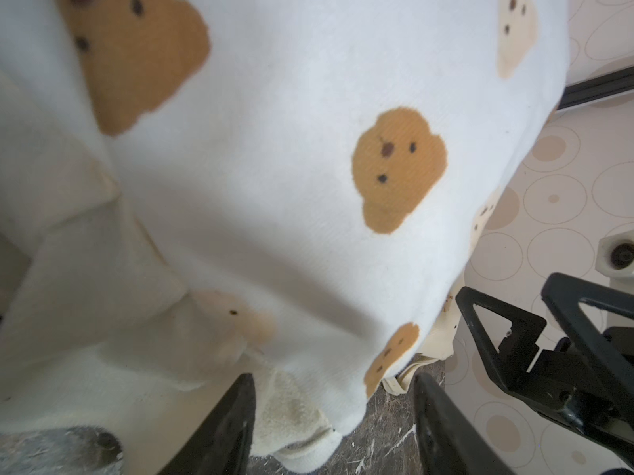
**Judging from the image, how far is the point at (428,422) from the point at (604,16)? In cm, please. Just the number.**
70.7

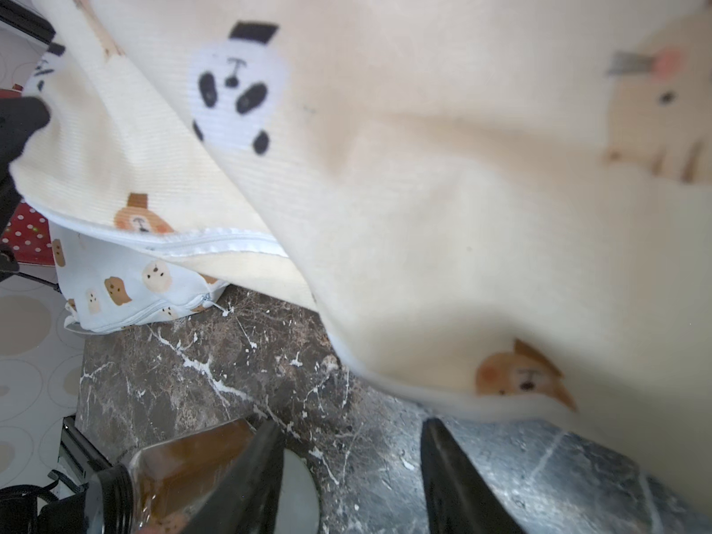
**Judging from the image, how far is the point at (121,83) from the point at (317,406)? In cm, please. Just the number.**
20.7

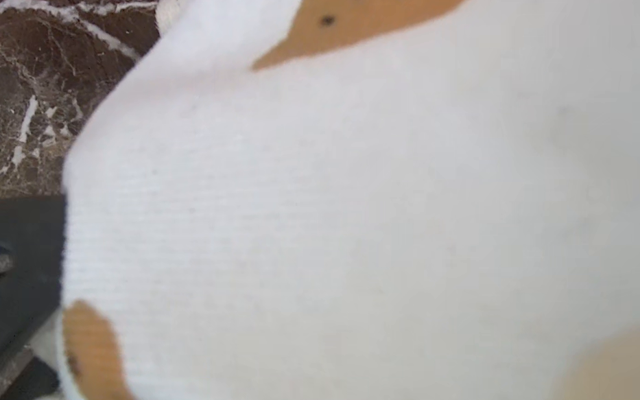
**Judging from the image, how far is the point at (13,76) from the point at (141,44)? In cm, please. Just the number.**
8.5

